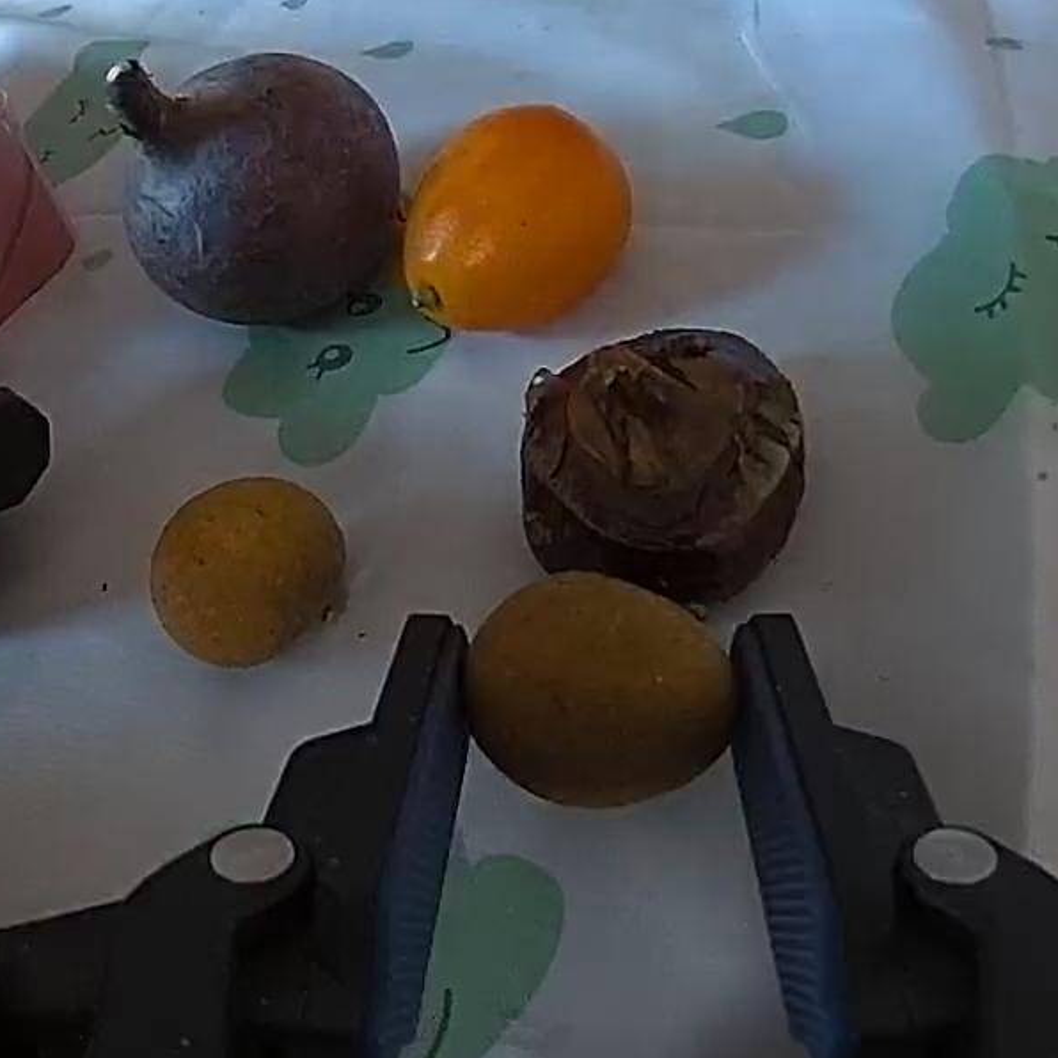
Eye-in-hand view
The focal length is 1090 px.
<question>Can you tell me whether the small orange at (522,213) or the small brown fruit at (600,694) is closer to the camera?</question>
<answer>The small brown fruit is in front.</answer>
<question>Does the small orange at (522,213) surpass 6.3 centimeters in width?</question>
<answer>no</answer>
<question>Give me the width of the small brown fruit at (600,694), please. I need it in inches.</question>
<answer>Around 1.1 inches across.</answer>
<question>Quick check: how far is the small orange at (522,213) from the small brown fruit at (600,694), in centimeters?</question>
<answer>Just about 8.4 centimeters.</answer>
